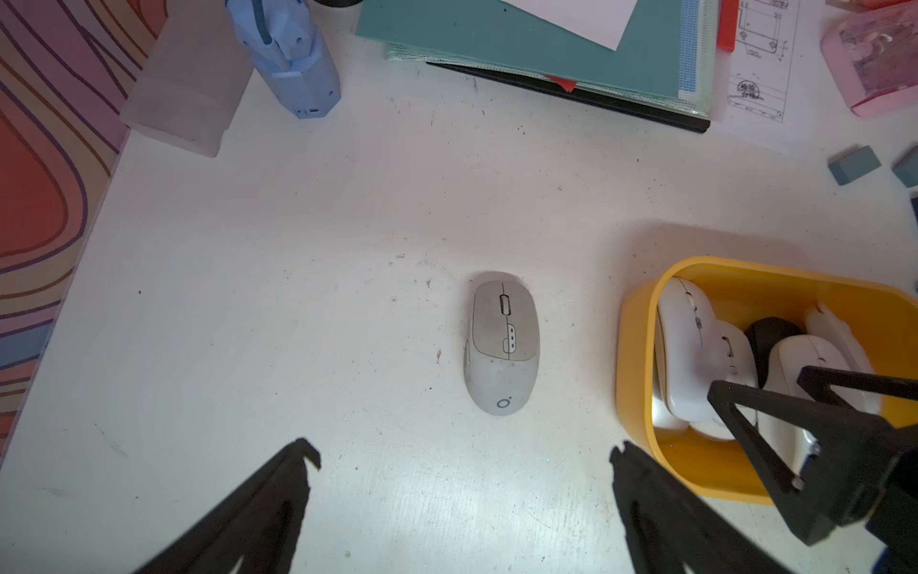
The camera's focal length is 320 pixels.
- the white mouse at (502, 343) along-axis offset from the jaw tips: 15.0 centimetres
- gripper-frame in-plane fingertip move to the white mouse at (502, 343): Right 3.5 centimetres / down 7.2 centimetres
